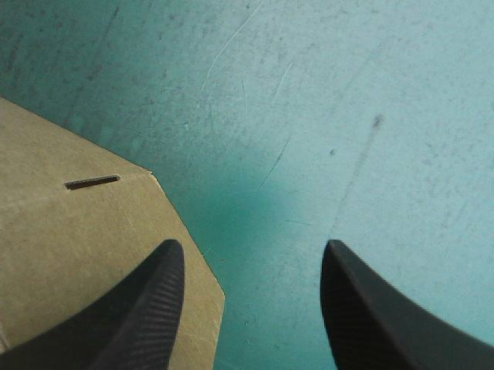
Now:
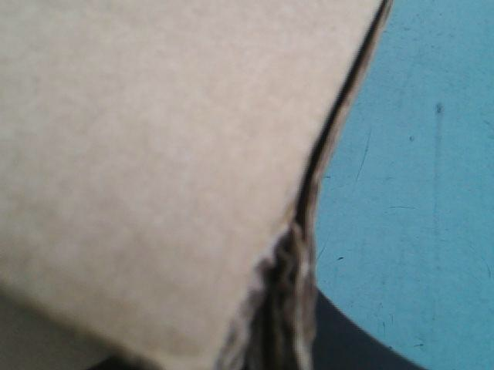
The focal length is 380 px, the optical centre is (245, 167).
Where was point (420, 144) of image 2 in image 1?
[340, 160]
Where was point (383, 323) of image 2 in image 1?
[245, 324]
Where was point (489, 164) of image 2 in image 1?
[411, 193]
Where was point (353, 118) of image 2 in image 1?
[275, 120]
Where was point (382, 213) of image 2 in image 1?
[275, 227]
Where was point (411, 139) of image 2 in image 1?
[332, 152]
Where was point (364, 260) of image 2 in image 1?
[244, 267]
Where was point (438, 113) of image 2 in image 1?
[375, 127]
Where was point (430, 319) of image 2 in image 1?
[290, 329]
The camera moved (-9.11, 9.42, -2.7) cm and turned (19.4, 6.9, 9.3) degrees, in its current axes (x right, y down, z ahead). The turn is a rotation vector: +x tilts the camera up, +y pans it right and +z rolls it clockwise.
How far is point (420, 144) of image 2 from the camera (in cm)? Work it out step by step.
Match in image 1: (340, 160)
Lens distortion: small
Without the rotation = (340, 160) rotated by (-19.4, -6.9, -9.3) degrees = (304, 279)
Shift in y = 279 - 144 = 135 px
Pixels from centre = 279 - 167 = 112 px
Depth = (focal length * move down - pixels from centre * move ahead) / shift = (380 * 9.42 - 112 * (-2.7)) / 135 = (3579.6 - (-302.4)) / 135 = 3882 / 135 = 28.8 cm
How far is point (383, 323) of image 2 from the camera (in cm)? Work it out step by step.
Match in image 1: (245, 324)
Lens distortion: small
Without the rotation = (245, 324) rotated by (-19.4, -6.9, -9.3) degrees = (237, 509)
Shift in y = 509 - 323 = 186 px
Pixels from centre = 509 - 167 = 342 px
Depth = (focal length * move down - pixels from centre * move ahead) / shift = (380 * 9.42 - 342 * (-2.7)) / 186 = (3579.6 - (-923.4)) / 186 = 4503 / 186 = 24.2 cm
